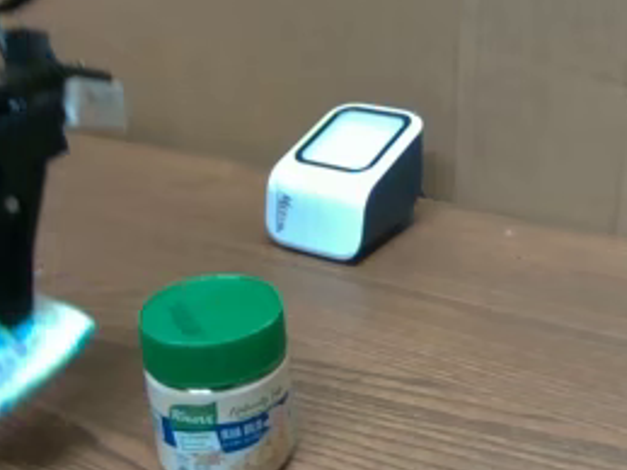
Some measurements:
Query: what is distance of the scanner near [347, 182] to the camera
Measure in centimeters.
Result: 58.4
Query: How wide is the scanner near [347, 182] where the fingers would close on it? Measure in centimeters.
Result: 11.9
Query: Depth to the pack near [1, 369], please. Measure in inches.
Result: 14.0
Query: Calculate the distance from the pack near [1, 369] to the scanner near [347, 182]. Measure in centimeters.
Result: 28.6
